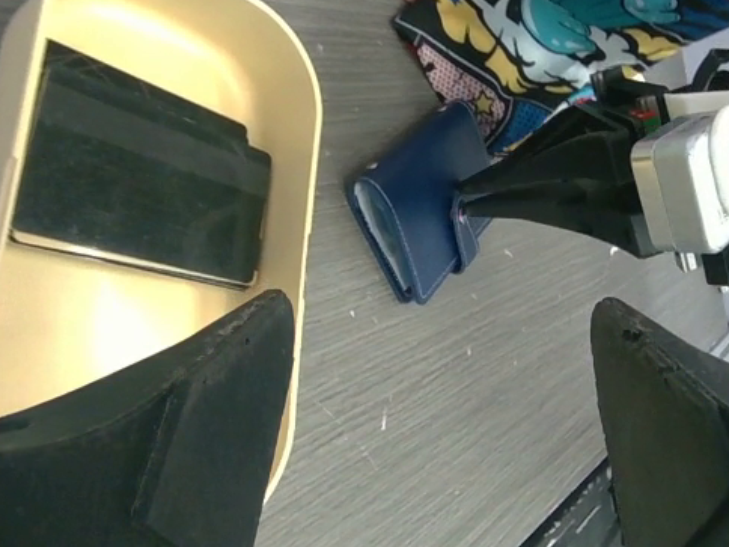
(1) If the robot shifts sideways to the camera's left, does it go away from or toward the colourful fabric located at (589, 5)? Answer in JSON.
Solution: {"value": "away from"}
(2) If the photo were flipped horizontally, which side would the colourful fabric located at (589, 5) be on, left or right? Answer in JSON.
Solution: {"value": "left"}
